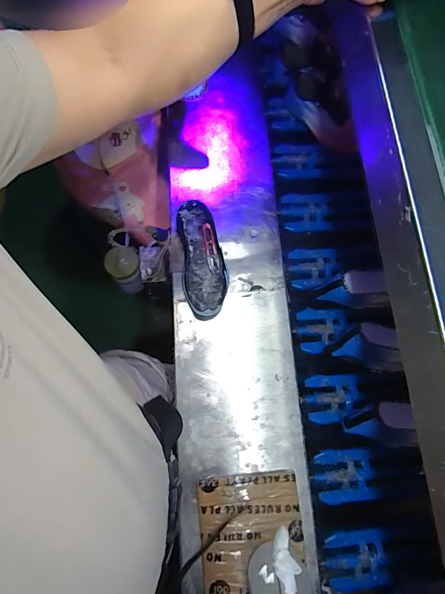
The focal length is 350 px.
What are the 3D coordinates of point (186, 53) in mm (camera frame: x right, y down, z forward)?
(-33, -226, 323)

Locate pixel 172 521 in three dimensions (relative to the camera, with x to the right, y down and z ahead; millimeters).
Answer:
(-57, 255, 394)

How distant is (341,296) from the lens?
0.71 meters

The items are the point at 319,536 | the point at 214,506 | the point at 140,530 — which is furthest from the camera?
the point at 319,536

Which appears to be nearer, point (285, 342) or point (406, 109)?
point (406, 109)

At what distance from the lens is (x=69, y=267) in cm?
145.2

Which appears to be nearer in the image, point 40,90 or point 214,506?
point 40,90

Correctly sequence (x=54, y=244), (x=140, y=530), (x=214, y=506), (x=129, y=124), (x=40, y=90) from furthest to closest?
1. (x=54, y=244)
2. (x=129, y=124)
3. (x=214, y=506)
4. (x=140, y=530)
5. (x=40, y=90)

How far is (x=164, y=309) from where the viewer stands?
1568 millimetres

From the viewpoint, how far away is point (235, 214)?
0.78m

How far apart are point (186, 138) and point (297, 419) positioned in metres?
0.66

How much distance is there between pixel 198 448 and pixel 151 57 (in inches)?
23.55

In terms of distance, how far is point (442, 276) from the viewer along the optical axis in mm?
336

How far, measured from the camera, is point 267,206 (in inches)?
31.27

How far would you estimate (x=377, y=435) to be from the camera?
65.3 cm

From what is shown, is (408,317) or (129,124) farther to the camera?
(129,124)

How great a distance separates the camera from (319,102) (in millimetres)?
813

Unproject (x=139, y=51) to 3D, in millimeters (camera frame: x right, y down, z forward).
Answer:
(-74, -217, 308)

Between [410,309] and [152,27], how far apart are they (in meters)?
0.36

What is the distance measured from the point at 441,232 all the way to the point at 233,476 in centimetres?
52.3

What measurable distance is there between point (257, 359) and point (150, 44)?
0.54 meters

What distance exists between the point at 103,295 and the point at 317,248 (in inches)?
40.98

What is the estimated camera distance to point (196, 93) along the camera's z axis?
0.69m
